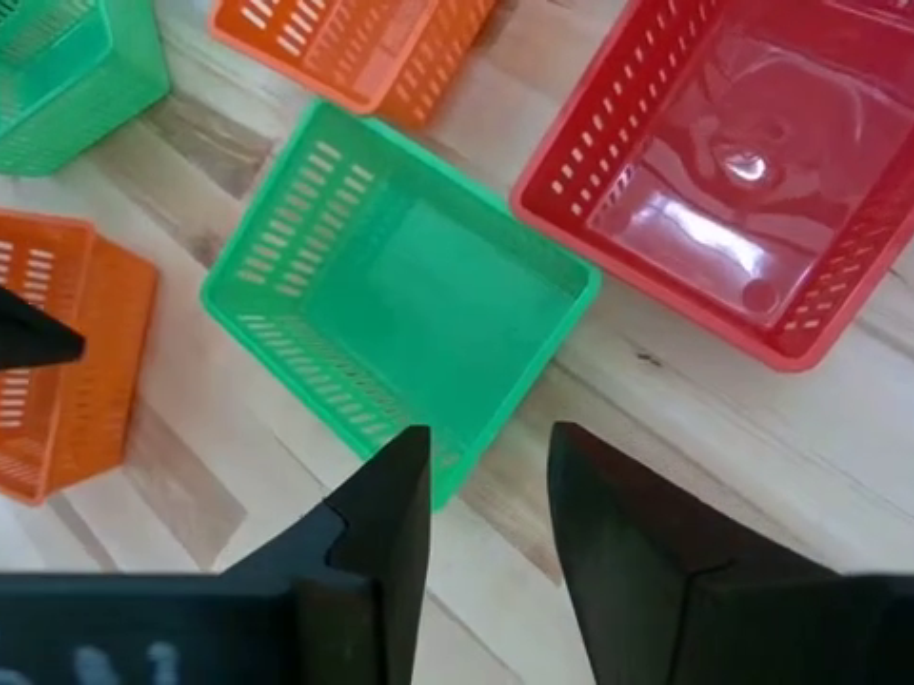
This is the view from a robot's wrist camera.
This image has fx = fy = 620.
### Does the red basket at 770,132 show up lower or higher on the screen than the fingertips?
The red basket at 770,132 is higher in the image.

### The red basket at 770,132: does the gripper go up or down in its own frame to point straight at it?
It's up.

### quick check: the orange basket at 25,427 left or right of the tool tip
Left, as far as I can tell.

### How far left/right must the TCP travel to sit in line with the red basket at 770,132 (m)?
About 0.132 m right, I think.

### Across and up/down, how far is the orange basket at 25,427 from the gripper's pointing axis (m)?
It's 0.262 m left and 0.127 m down.

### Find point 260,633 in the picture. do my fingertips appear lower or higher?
The fingertips are higher in the picture.

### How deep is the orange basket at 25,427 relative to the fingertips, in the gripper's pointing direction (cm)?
About 24.5 cm.

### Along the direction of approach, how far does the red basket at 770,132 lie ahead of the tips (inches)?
Roughly 6.8 in ahead of the tips.

